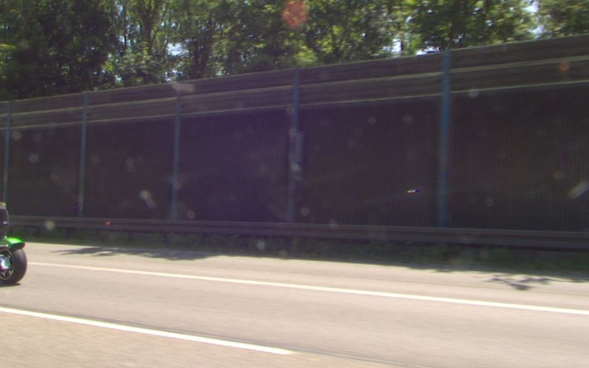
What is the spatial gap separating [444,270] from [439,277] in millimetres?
1102

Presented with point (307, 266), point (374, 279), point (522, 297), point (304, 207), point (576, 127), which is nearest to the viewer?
point (522, 297)

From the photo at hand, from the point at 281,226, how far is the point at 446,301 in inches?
271

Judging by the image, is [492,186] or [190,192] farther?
[190,192]

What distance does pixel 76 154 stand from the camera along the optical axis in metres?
20.6

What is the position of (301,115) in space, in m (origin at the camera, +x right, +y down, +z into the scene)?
(0.16, -1.77, 16.80)

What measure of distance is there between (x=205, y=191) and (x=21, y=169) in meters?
8.24

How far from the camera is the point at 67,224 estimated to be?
1877cm

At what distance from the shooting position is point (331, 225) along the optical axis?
53.3 ft

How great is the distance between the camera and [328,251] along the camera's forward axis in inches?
618

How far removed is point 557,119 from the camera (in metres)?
14.0

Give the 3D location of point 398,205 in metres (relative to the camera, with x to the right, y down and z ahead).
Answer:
(2.53, 0.50, 15.48)

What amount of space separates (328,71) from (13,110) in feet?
41.8

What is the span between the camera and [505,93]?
14504mm

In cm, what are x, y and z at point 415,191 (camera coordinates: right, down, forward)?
(290, 16, 1534)

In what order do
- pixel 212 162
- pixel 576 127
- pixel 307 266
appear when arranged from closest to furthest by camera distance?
pixel 307 266
pixel 576 127
pixel 212 162

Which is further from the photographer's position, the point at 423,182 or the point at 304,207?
the point at 304,207

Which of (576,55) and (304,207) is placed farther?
(304,207)

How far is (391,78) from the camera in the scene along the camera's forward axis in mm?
15824

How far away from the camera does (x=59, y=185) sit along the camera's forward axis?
20.9 m

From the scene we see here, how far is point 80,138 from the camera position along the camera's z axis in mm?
20640

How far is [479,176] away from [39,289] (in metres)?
9.88

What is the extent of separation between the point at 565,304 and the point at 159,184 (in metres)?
12.8
